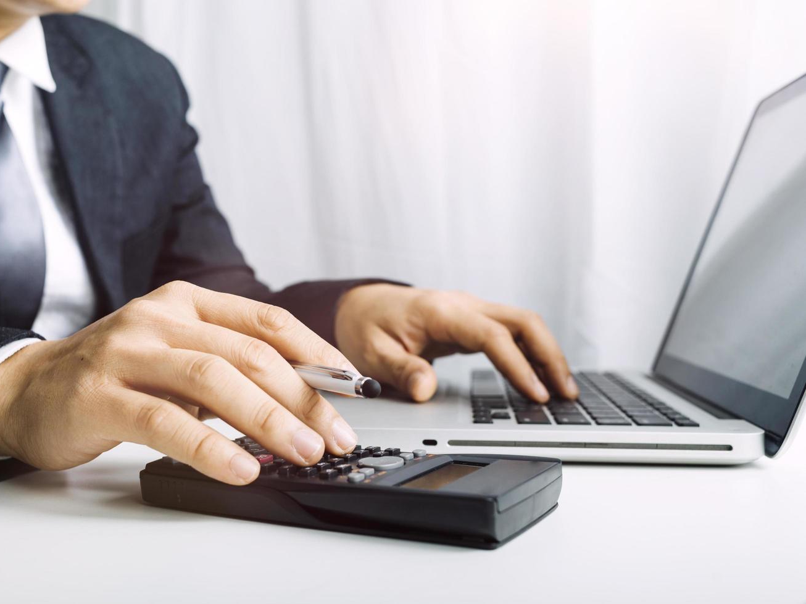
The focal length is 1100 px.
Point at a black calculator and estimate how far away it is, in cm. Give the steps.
Position in the image: (376, 494)
Opposite edges: (142, 488), (556, 496)
Apparent size = √((556 − 142)² + (496 − 488)²) = 414 px
Physical size ≈ 14.6 cm
Depth = focal length × physical size / apparent size = 1100 × 14.6 / 414 = 38.8 cm
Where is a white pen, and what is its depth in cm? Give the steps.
Position in the image: (337, 380)
Opposite edges: (289, 364), (381, 391)
Apparent size = √((381 − 289)² + (391 − 364)²) = 96 px
Physical size ≈ 3.7 cm
Depth = focal length × physical size / apparent size = 1100 × 3.7 / 96 = 42.4 cm
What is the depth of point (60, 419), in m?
0.435
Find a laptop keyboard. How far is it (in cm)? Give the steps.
Position in the image: (580, 412)
Opposite edges: (470, 396), (696, 422)
Apparent size = √((696 − 470)² + (422 − 396)²) = 227 px
Physical size ≈ 11.7 cm
Depth = focal length × physical size / apparent size = 1100 × 11.7 / 227 = 56.7 cm
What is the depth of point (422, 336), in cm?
64.8
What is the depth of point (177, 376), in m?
0.422
